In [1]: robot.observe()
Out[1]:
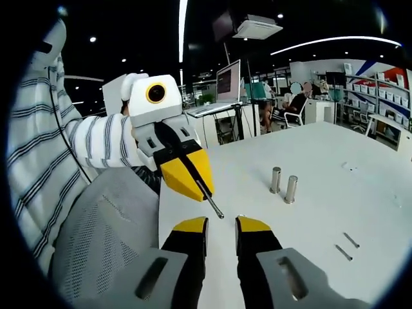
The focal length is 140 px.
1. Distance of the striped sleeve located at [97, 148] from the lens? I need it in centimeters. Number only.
20.8
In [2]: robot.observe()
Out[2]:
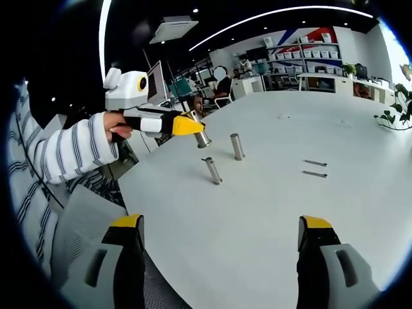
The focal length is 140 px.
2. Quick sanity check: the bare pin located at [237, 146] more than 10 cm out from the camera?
yes
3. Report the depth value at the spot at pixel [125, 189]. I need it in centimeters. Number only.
39.2
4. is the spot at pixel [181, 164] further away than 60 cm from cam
no
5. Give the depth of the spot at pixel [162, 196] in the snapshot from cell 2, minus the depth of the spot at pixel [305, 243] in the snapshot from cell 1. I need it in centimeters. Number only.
14.3
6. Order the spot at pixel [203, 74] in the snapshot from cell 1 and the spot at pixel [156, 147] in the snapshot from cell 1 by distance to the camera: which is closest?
spot at pixel [156, 147] in the snapshot from cell 1
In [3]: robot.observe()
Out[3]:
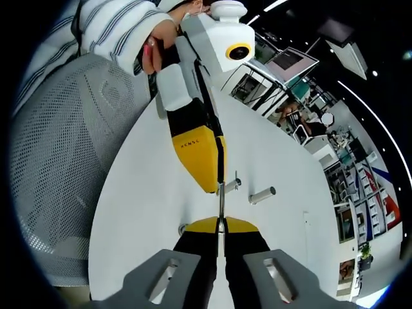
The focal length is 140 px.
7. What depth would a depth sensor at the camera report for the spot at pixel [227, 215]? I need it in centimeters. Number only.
25.1
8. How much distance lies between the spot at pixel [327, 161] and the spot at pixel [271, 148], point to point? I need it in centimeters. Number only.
370.6
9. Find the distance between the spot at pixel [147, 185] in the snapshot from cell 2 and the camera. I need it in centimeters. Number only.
37.3
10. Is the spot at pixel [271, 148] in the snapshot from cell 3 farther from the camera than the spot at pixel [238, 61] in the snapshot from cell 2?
no
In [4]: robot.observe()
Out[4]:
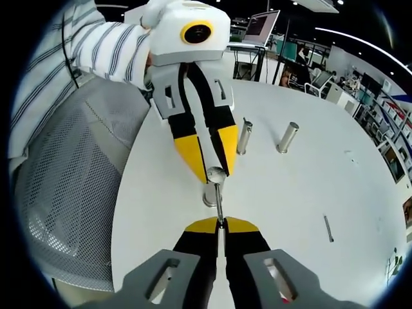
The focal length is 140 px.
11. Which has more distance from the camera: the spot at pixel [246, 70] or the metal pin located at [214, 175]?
spot at pixel [246, 70]
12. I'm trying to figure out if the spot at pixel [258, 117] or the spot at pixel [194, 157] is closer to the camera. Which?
spot at pixel [194, 157]
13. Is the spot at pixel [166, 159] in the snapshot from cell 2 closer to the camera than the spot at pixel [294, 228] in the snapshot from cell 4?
no
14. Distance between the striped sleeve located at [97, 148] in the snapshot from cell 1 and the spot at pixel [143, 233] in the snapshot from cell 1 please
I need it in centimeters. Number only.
21.3
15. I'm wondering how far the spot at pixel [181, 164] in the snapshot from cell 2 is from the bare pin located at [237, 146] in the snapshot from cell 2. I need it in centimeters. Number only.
18.9
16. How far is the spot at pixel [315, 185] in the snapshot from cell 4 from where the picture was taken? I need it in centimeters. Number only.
20.4
